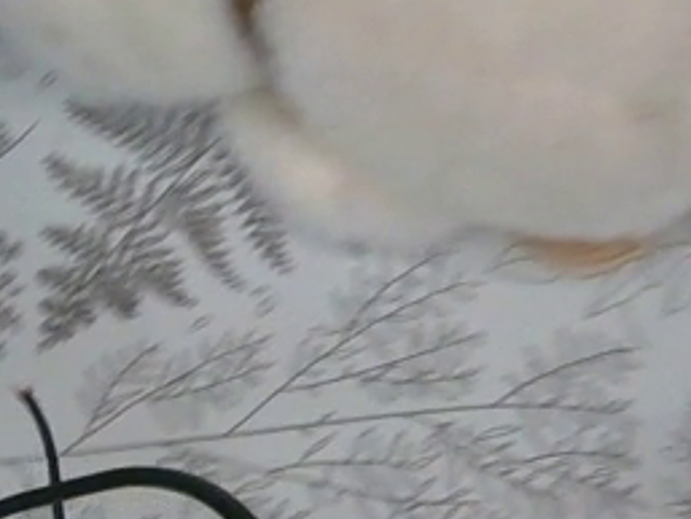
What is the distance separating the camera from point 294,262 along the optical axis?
0.856ft

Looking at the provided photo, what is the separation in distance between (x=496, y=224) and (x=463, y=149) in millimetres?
28

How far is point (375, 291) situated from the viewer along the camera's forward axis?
10.06 inches

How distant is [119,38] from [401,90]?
0.068 metres

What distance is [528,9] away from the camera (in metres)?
0.176

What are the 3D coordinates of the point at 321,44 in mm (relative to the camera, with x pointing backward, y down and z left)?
(-197, -41, 5)

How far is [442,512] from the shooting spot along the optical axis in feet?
0.771

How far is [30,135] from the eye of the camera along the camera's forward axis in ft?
0.934

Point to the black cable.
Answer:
(141, 474)

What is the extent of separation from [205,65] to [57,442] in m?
0.098

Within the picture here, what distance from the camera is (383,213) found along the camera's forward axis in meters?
0.238

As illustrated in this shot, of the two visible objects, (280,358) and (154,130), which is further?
(154,130)

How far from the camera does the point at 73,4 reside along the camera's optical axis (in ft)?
0.704

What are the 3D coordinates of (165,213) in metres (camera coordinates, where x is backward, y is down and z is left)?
(-0.271, -0.012, 0.047)

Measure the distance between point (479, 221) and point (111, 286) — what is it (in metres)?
0.099

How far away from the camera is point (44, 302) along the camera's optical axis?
0.873 feet

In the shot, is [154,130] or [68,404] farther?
[154,130]

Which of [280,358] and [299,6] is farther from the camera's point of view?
[280,358]
